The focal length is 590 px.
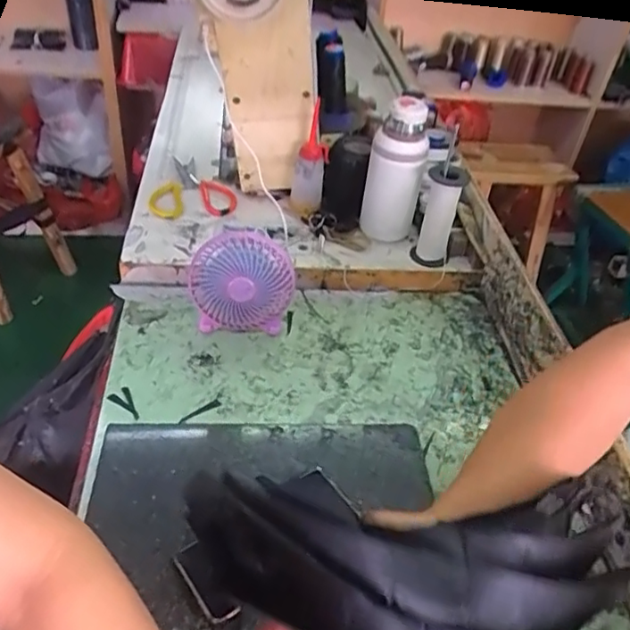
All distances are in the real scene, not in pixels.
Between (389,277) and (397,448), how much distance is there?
1.104 ft

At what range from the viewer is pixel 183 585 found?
507 mm

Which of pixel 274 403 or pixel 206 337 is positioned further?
pixel 206 337

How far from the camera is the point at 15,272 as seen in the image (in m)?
1.945

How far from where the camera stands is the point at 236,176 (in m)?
1.014

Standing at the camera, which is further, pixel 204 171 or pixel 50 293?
pixel 50 293

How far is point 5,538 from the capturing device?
317mm

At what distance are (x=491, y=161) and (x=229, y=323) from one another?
129.3cm

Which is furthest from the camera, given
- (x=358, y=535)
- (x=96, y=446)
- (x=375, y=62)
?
(x=375, y=62)

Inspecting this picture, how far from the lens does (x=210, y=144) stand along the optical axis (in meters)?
1.240

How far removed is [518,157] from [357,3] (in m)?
0.682

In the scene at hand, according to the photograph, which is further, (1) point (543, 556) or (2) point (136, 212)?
(2) point (136, 212)

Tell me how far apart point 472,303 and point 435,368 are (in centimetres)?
16.3

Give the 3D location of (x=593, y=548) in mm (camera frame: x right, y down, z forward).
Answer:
(191, 160, 407)

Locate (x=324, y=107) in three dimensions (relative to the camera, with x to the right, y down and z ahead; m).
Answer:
(0.016, -0.345, 0.988)

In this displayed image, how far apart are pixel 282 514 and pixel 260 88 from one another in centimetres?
69.1

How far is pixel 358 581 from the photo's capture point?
1.171 ft

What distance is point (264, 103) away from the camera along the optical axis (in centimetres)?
89.5

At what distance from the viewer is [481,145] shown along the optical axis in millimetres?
1996

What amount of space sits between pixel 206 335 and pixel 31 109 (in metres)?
1.665

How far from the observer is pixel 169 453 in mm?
604

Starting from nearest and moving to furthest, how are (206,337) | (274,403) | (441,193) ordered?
(274,403)
(206,337)
(441,193)

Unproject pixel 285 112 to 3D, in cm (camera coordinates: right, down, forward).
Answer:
(-4.6, -30.9, 90.8)
